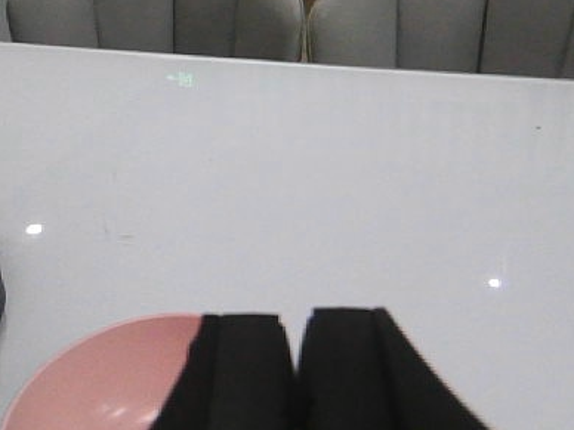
Q: Is the spot at (x=395, y=30) more than 80 cm from where the picture was taken?
A: yep
Q: Is the spot at (x=74, y=377) more than 60 cm from where the picture was taken?
A: nope
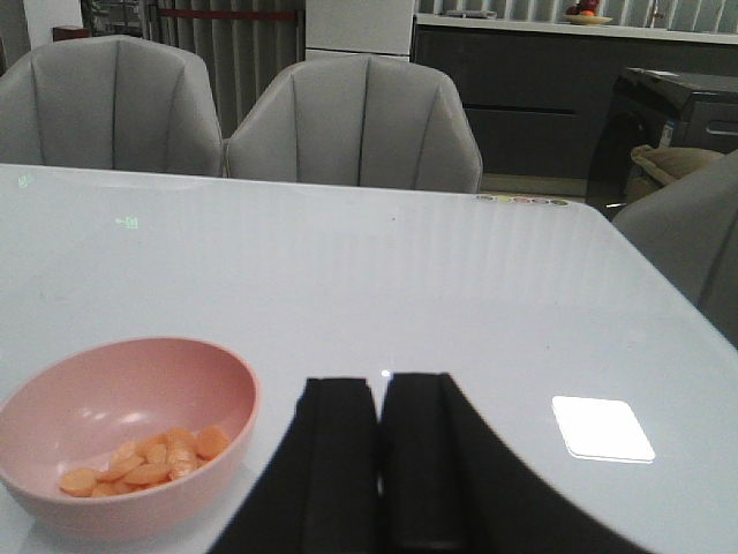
Q: Is the spot at (x=106, y=226) more than 200 cm from where the picture was taken?
A: nope
Q: Is the spot at (x=72, y=351) more than 25 cm from where the picture was taken?
A: yep
